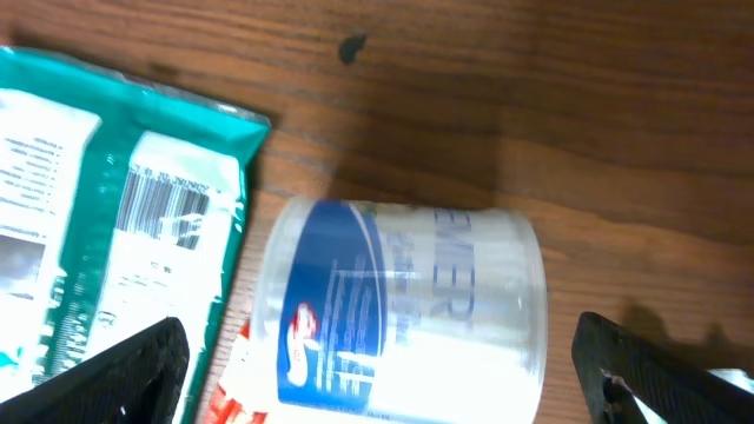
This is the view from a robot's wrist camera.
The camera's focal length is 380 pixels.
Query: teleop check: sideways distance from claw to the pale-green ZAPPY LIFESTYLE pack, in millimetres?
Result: left by 110
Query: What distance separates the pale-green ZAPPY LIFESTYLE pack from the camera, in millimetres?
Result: 168
